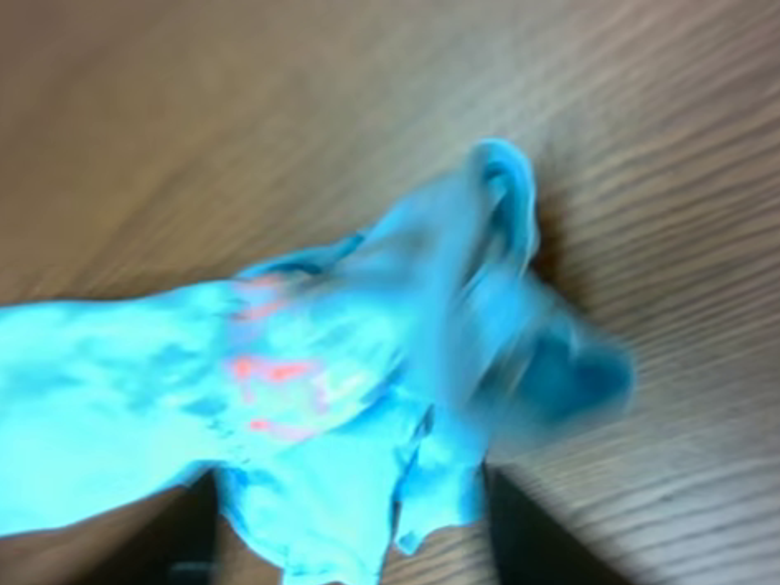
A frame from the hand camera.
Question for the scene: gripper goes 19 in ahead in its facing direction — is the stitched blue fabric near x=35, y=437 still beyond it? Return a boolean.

false

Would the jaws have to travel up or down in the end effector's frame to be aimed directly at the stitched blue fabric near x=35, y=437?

down

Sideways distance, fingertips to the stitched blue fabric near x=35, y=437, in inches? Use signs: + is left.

+9.8

